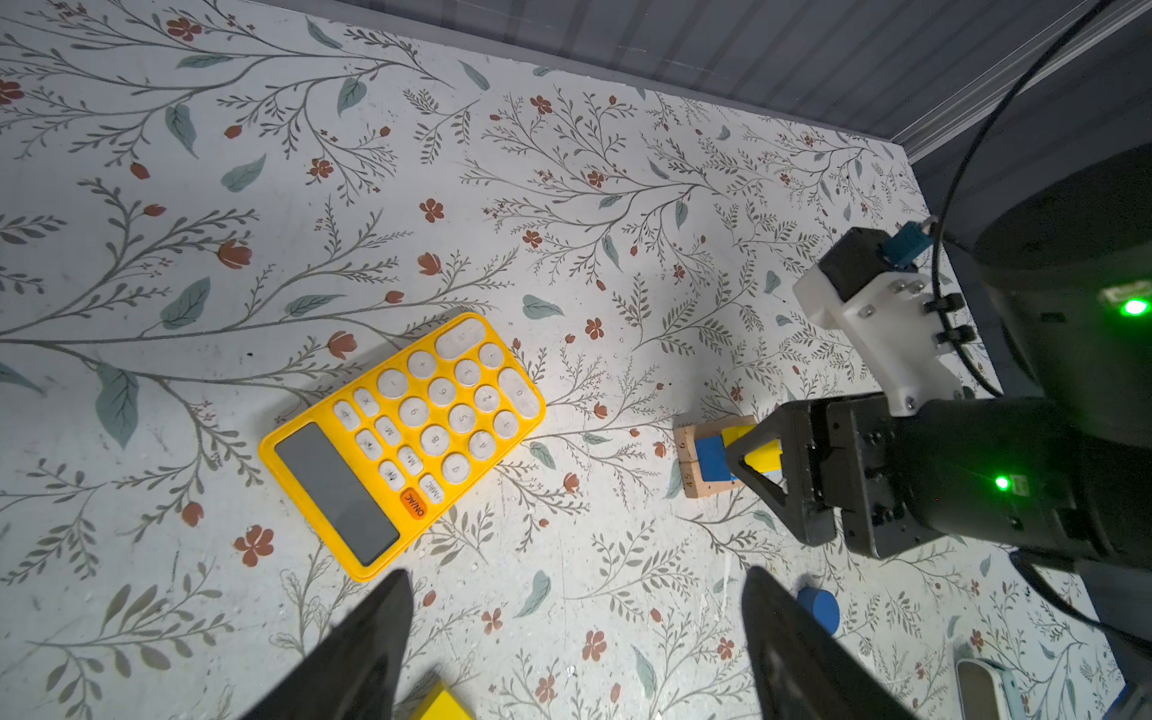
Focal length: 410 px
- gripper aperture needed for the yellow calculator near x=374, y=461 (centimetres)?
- About 8.6 centimetres.
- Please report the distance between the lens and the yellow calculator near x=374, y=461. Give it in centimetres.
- About 22.0 centimetres.
